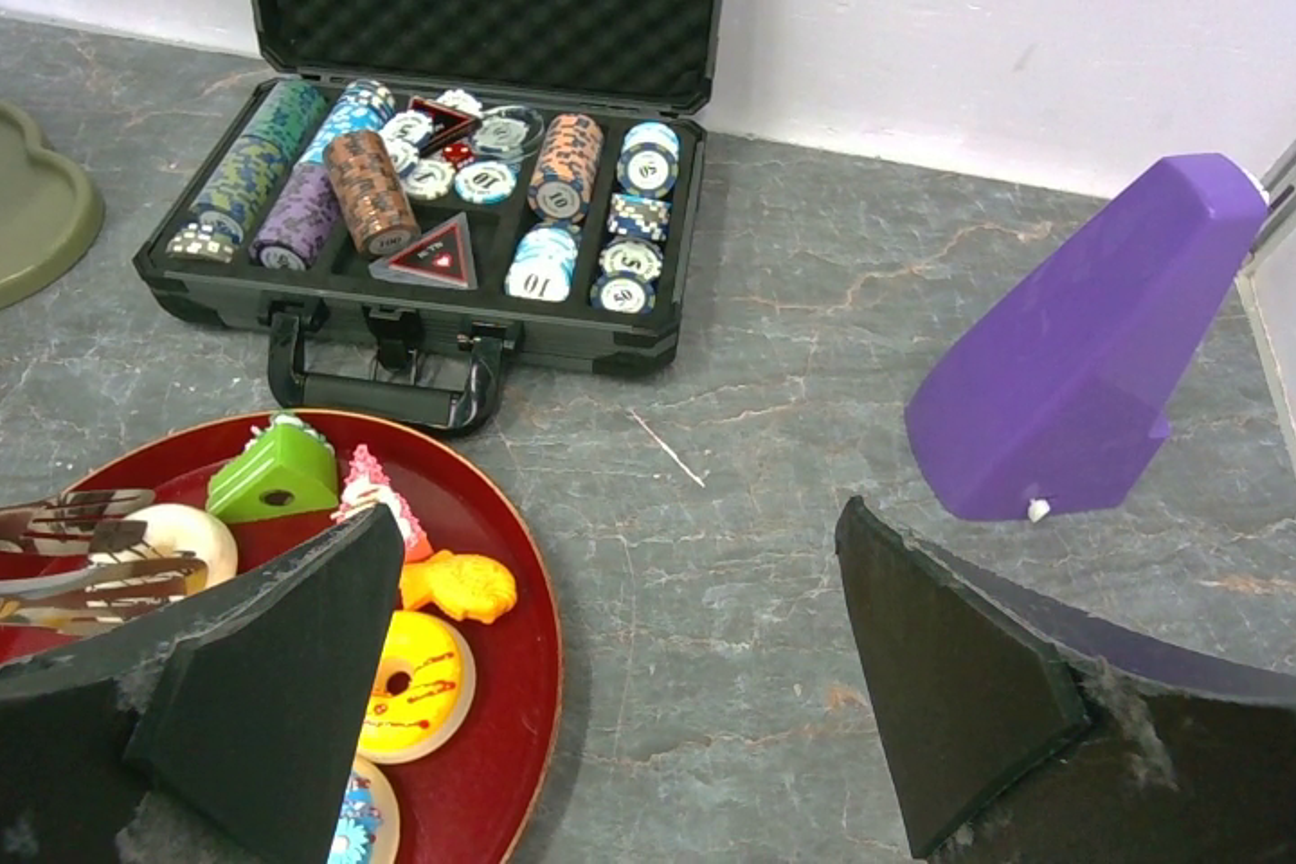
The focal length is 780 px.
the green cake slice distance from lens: 40.2 cm
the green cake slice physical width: 6.4 cm
